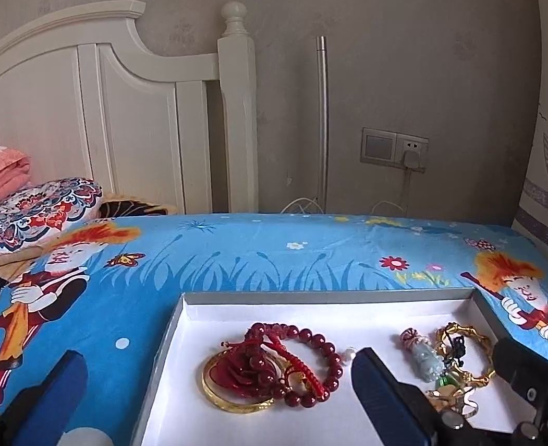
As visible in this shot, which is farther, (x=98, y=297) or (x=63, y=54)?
(x=63, y=54)

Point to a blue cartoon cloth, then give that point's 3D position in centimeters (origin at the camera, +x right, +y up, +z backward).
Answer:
(220, 254), at (-6.3, -3.7, -37.9)

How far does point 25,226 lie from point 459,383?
2.357 ft

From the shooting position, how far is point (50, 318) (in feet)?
0.835

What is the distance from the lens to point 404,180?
0.780 meters

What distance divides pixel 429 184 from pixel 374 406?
792 mm

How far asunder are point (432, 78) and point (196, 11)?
60.4 cm

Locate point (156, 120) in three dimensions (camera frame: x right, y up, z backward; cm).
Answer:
(-29.9, 27.8, -78.6)

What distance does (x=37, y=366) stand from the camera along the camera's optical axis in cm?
20.0

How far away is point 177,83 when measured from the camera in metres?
0.737

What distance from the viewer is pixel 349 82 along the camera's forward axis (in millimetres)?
715

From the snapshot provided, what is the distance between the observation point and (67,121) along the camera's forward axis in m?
0.825

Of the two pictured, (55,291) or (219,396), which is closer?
(219,396)

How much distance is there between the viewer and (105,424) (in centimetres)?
16.6

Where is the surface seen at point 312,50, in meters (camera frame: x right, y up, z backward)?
(0.107, 0.415, -0.699)

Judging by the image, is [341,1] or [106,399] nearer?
[106,399]

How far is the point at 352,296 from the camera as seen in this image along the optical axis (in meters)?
0.270

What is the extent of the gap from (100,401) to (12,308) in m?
0.180
